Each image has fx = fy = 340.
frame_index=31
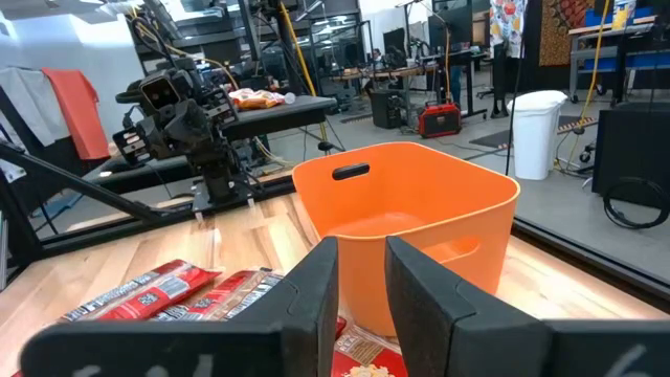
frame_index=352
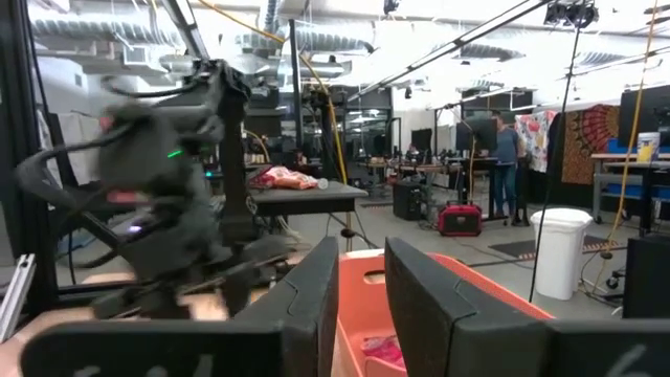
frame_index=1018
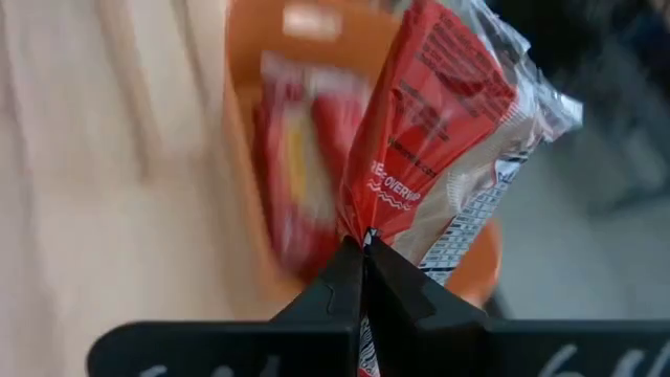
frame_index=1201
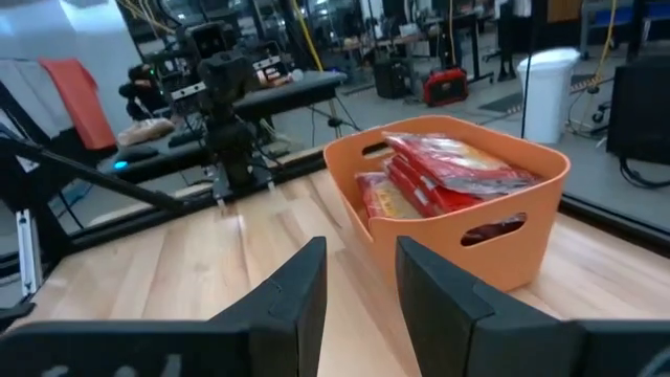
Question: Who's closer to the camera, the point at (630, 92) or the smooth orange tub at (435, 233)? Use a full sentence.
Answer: Comparing how far the point at (630, 92) and the smooth orange tub at (435, 233) are from the camera, the nearer is the smooth orange tub at (435, 233).

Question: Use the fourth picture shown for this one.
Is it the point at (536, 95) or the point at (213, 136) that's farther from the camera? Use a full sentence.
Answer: Measured from the camera, the farther of the point at (536, 95) and the point at (213, 136) is the point at (536, 95).

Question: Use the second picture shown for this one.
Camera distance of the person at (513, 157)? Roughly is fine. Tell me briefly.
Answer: The depth of the person at (513, 157) is 3999 mm.

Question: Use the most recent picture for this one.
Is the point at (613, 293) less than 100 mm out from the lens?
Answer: No

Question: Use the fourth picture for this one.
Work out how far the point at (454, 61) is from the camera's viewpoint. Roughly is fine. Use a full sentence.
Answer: The photo places the point at (454, 61) at a depth of 3891 mm.

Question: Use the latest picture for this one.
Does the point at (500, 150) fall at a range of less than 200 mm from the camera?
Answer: No

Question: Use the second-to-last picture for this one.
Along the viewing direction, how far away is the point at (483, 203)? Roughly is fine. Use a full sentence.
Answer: The z-distance from the camera to the point at (483, 203) is 123 mm.

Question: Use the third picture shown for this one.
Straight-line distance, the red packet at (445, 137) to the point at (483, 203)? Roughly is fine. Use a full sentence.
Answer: The segment joining the red packet at (445, 137) and the point at (483, 203) has a length of 32 mm.

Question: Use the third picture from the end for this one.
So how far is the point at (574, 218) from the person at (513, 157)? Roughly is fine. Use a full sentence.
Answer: The actual distance between the point at (574, 218) and the person at (513, 157) is close to 1855 mm.

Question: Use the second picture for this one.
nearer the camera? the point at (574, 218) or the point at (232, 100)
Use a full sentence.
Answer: Of the two, the point at (574, 218) and the point at (232, 100), the one nearest the camera is the point at (232, 100).

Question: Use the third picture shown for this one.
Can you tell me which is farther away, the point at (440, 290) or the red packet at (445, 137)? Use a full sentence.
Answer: When the point at (440, 290) and the red packet at (445, 137) are compared by camera distance, the farther is the red packet at (445, 137).

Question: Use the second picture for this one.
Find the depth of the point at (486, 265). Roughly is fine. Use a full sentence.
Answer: Seen from the camera, the point at (486, 265) lies at a depth of 2856 mm.

